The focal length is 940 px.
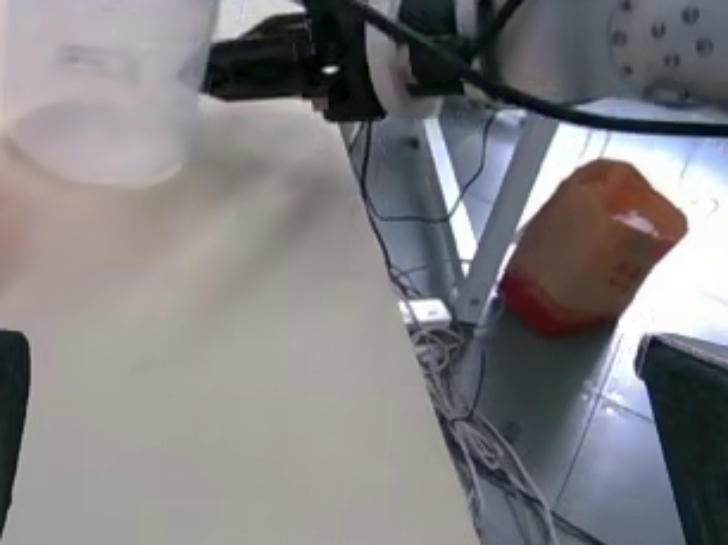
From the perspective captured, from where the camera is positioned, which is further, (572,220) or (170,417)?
(572,220)

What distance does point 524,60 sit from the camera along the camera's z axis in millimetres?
371

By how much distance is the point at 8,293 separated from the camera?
13.51 inches

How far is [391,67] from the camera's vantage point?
39.8 centimetres

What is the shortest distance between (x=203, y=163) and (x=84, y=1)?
11.1cm

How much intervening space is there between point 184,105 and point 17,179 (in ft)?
0.275

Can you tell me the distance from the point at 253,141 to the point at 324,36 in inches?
3.18

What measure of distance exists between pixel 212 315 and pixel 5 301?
0.252ft

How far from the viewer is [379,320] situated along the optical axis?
0.373 metres

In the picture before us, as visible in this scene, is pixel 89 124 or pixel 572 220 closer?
pixel 89 124

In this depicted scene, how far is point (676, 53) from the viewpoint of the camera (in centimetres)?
34.2

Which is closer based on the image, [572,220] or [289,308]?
[289,308]

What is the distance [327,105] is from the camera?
0.438m

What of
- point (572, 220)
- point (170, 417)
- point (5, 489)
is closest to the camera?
point (5, 489)

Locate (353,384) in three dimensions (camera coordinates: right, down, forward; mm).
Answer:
(-5, 40, 337)

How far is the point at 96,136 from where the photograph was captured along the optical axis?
14.96 inches

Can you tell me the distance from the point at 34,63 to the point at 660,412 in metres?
0.324

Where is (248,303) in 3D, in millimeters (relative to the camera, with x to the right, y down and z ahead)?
(-46, 12, 367)

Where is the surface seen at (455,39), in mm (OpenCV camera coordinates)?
(36, -93, 382)

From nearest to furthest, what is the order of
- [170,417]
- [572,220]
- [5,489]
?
[5,489] → [170,417] → [572,220]

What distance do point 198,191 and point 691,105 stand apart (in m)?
0.210

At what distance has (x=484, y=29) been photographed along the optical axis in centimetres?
37.2

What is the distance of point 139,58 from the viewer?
1.184 feet
